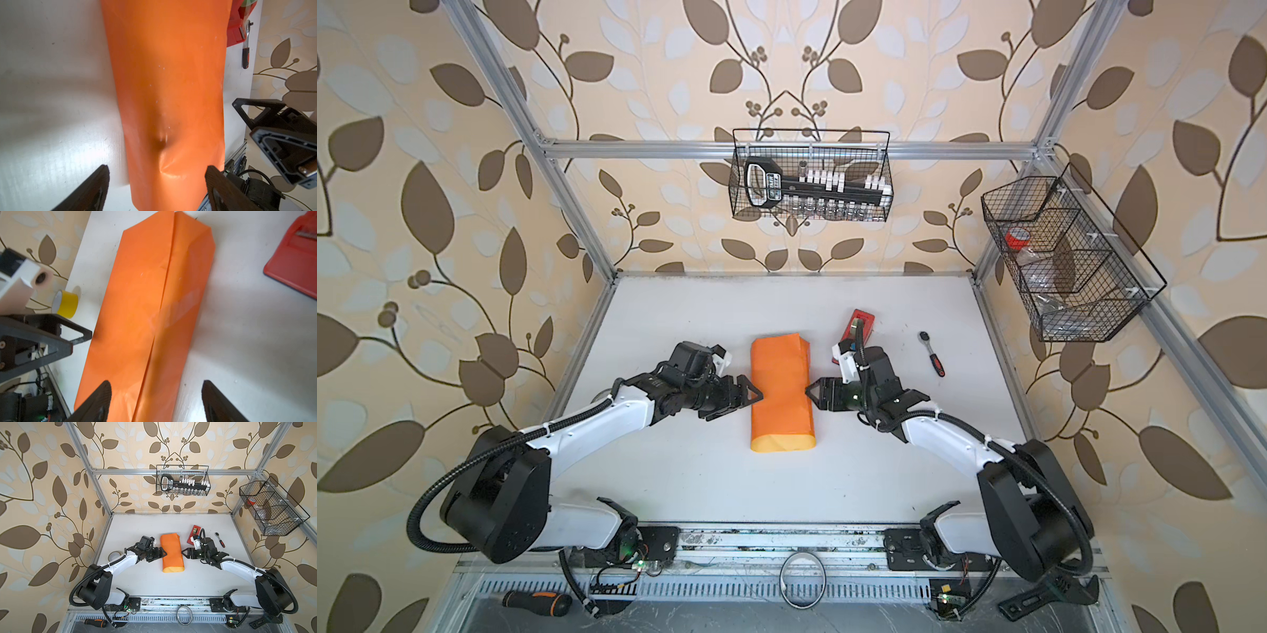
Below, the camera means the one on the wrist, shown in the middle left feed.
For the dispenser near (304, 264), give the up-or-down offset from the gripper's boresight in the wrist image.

77 millimeters up

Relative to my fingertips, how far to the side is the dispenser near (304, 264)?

121 millimeters right

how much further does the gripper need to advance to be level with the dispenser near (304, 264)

45 millimeters

